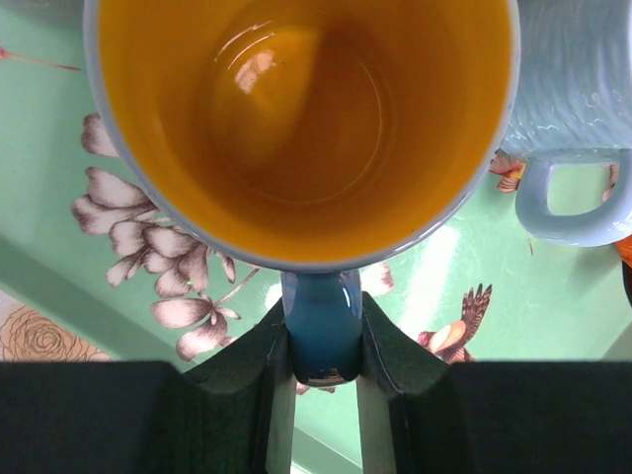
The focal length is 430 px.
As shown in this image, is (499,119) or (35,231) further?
(35,231)

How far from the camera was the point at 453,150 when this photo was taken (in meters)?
0.100

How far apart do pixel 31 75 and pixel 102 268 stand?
8.3 centimetres

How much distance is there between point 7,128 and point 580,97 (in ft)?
0.741

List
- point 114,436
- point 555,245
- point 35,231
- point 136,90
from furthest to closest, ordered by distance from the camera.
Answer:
1. point 555,245
2. point 35,231
3. point 136,90
4. point 114,436

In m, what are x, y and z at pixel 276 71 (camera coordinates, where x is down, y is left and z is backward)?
(-0.051, 0.012, -0.132)

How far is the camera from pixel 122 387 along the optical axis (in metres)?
0.035

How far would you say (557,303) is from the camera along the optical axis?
9.89 inches

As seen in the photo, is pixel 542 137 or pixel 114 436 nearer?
pixel 114 436

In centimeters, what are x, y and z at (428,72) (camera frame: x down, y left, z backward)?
(-4.4, -3.0, -11.3)

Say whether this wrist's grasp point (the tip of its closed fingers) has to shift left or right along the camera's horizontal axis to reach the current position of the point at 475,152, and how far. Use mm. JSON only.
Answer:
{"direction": "right", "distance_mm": 31}

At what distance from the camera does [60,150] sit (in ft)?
0.598

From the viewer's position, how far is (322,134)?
5.33 inches

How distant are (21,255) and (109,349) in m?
0.054

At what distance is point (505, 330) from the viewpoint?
0.809 ft

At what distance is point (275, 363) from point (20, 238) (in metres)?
0.153

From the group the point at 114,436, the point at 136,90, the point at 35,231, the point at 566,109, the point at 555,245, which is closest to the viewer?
the point at 114,436

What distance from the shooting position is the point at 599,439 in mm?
29

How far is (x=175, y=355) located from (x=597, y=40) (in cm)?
21.7

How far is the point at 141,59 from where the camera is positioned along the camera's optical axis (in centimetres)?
9.0

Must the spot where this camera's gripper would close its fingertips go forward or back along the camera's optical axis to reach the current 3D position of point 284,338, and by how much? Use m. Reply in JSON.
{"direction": "back", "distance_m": 0.042}

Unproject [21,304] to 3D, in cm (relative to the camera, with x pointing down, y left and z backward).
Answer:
(3.0, 13.1, -19.4)

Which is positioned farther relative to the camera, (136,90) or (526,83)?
(526,83)

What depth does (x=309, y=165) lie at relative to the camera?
0.135 meters

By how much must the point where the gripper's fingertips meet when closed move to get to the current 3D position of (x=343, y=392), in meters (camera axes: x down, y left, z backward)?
(0.065, -0.010, -0.082)

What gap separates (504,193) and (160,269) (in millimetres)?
182

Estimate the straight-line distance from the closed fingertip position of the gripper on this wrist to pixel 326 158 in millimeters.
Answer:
47
